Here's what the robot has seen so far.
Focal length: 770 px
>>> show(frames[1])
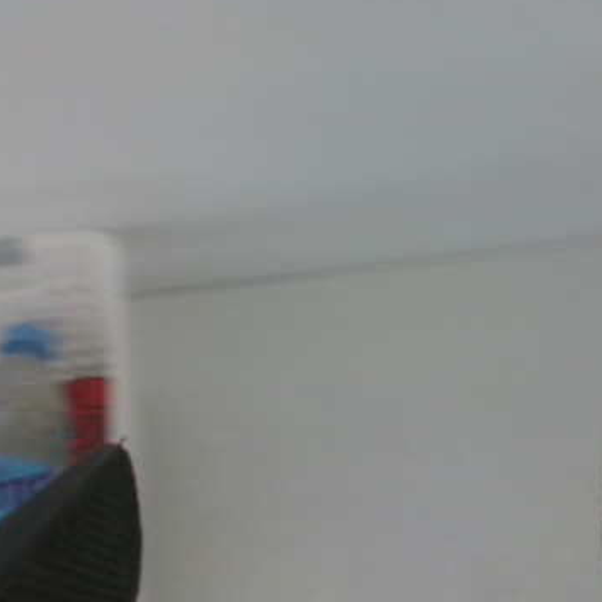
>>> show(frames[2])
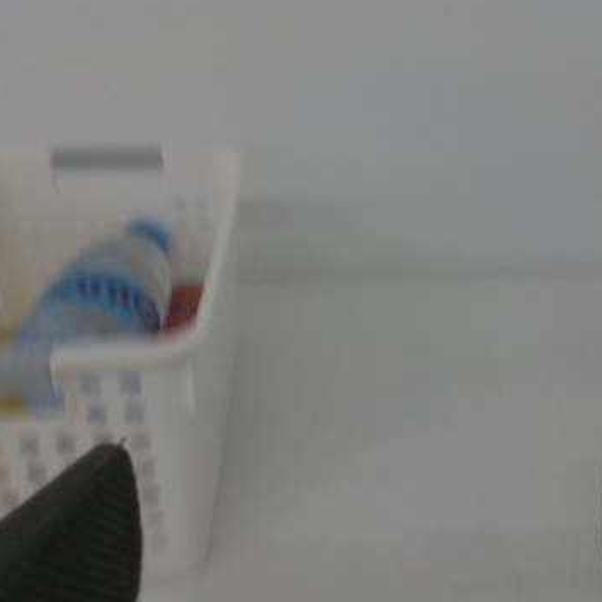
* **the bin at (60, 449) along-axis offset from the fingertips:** 6.9 inches
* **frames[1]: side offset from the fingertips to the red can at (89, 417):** Left: 7.0 inches
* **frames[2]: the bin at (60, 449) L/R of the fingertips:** Left
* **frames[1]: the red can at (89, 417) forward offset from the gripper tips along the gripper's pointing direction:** 13.9 inches
